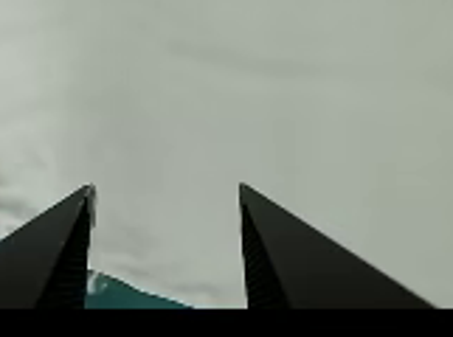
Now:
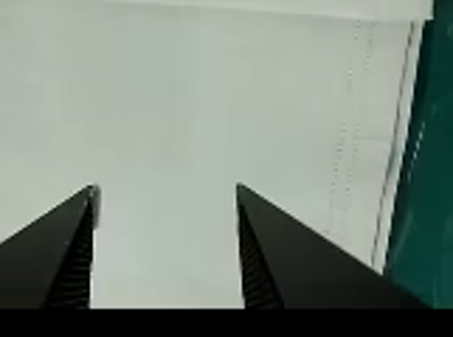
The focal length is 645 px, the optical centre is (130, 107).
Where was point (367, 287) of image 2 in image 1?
on the gripper
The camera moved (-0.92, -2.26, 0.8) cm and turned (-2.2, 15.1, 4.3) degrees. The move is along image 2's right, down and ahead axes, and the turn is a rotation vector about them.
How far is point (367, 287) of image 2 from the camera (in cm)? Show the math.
Same point in image 1: it moves with the camera, so can't triangulate
Depth ≈ 11.3 cm
